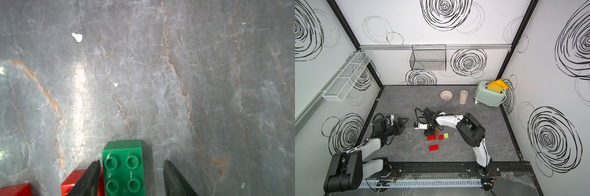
How far away is the green brick near column 123, row 176 from the hand's fingertips?
Answer: 10 millimeters
